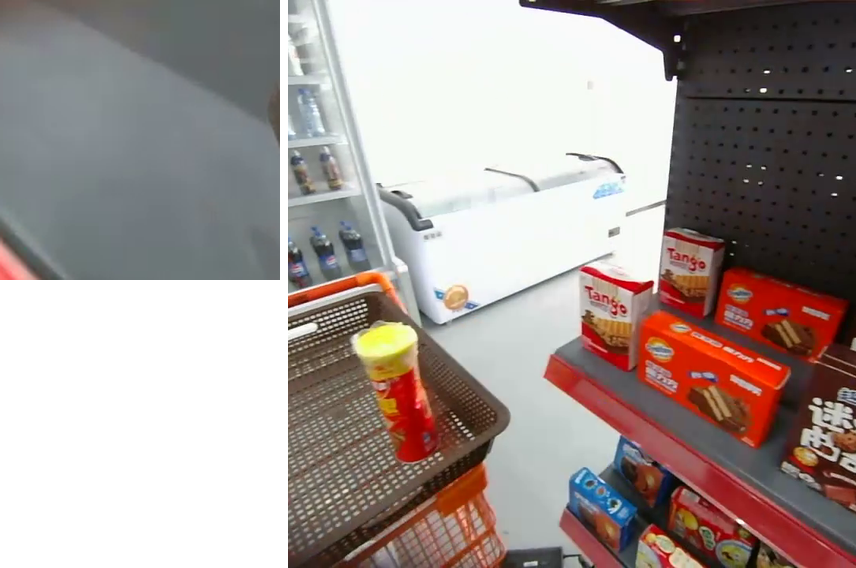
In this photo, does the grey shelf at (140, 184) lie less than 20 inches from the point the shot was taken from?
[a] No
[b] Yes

b

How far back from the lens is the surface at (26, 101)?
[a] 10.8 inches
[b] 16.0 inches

a

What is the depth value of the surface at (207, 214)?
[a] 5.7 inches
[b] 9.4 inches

b

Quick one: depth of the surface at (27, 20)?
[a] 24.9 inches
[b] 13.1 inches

b

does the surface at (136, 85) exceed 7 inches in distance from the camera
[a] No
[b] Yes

b

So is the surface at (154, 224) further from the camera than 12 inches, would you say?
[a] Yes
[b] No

b

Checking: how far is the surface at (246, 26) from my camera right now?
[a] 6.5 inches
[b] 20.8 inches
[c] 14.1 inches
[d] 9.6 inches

c

